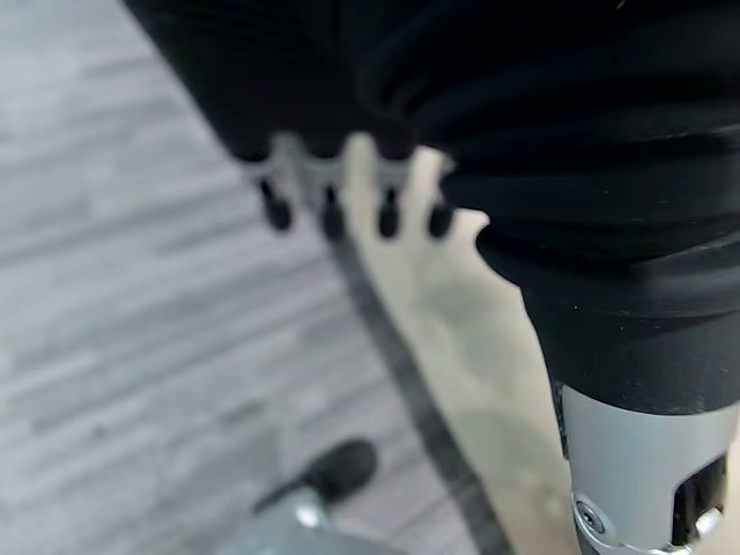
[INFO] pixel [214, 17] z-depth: 2.7 inches
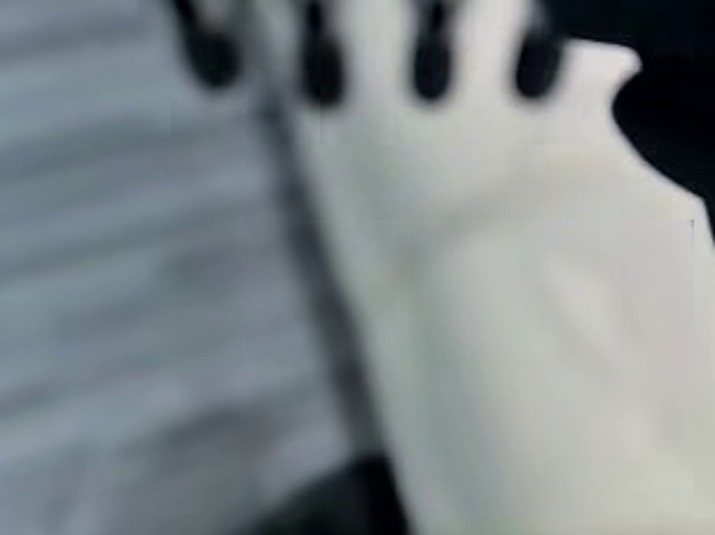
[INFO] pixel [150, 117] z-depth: 26.0 inches
